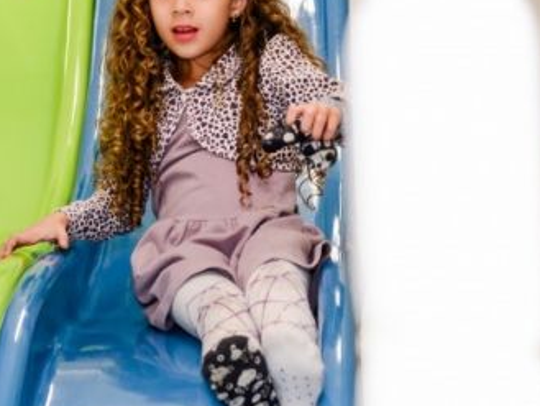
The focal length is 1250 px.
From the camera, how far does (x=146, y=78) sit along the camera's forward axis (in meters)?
1.35

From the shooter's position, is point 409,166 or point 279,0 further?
point 279,0

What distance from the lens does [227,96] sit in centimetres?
132

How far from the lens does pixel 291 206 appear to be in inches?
50.4

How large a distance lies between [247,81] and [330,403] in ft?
1.33

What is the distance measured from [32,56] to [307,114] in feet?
2.02

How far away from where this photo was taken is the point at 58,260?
1.23m

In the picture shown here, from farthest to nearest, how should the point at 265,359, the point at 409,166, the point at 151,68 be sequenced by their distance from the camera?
the point at 151,68 → the point at 265,359 → the point at 409,166

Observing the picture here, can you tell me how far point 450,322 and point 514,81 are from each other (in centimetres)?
6

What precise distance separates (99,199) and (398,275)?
1012 millimetres

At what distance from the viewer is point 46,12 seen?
1.66m

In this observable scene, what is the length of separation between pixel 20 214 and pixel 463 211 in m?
1.23

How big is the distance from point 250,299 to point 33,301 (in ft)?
0.64

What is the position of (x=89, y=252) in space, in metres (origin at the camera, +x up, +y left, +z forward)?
(-0.05, 0.20, 1.37)

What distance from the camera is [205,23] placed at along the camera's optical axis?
132 centimetres

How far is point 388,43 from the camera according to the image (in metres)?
0.30

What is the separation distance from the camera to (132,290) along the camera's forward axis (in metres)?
1.36

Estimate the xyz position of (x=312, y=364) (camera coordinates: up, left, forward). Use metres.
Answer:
(-0.13, -0.03, 1.03)

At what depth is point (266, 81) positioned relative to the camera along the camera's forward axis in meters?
1.30

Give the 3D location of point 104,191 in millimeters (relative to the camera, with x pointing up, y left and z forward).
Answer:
(12, 173, 1304)

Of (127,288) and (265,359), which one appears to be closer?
(265,359)

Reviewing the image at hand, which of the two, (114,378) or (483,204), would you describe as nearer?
(483,204)

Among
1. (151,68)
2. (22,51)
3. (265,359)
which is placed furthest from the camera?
(22,51)
